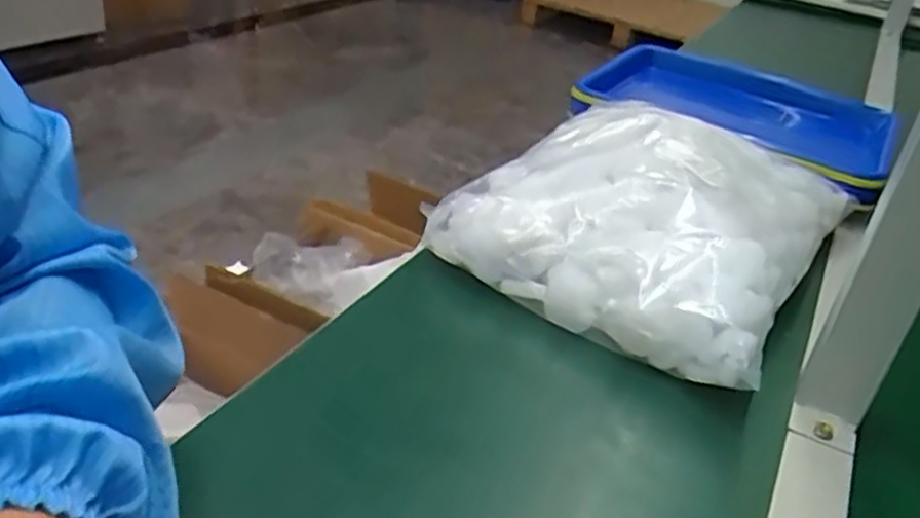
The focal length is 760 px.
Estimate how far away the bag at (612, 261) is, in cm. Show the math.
Edge pixels: (426, 221), (758, 388)
Actual size ~ 31.4 cm
Size in the image = sqrt((758 - 426)**2 + (388 - 221)**2) = 372 px
Distance = focal length * actual size / size in the image = 760 * 31.4 / 372 = 64.2 cm
